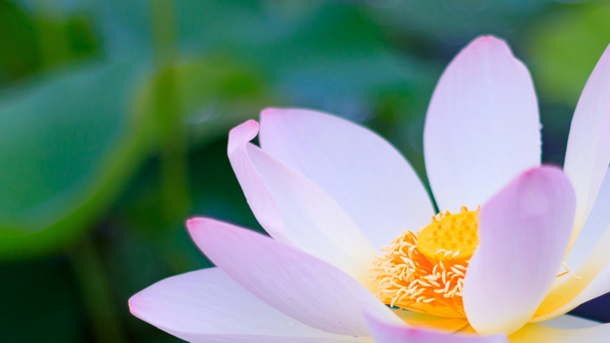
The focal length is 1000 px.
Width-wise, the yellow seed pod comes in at 2.5 centimeters.
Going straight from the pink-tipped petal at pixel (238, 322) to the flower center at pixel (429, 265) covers 8.0 centimeters.
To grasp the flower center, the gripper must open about 5.0 centimeters.
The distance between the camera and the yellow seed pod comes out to 39.3 centimeters.
